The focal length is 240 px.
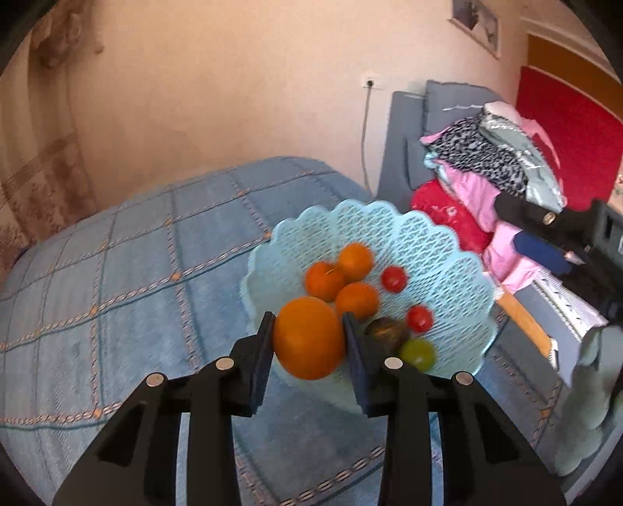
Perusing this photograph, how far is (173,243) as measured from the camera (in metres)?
0.289

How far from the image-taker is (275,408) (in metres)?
0.160

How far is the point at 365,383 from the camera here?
0.222 ft

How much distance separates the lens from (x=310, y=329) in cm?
10.0

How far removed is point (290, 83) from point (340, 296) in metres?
1.120

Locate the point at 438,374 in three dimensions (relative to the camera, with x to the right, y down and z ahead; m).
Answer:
(0.095, 0.086, 0.141)

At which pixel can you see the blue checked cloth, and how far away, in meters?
(136, 280), 0.240 meters

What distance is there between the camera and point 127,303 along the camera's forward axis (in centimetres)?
21.6

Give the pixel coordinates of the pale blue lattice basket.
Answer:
(447,241)

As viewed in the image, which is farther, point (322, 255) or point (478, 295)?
point (322, 255)

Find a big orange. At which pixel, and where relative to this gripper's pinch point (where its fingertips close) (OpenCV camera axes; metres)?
(309, 338), offset (0.000, 0.000, -0.033)

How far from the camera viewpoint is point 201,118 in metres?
0.839

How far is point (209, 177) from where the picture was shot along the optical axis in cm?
44.0

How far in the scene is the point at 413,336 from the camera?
19.5 centimetres

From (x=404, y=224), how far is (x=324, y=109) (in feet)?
3.631

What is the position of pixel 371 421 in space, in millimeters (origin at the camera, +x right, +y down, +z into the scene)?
(48, 128, 150)

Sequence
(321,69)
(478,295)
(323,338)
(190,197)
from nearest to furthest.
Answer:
(323,338) → (478,295) → (190,197) → (321,69)

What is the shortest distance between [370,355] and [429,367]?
109 millimetres

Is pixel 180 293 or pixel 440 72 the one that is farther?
pixel 440 72

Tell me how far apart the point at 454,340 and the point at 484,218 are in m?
1.133
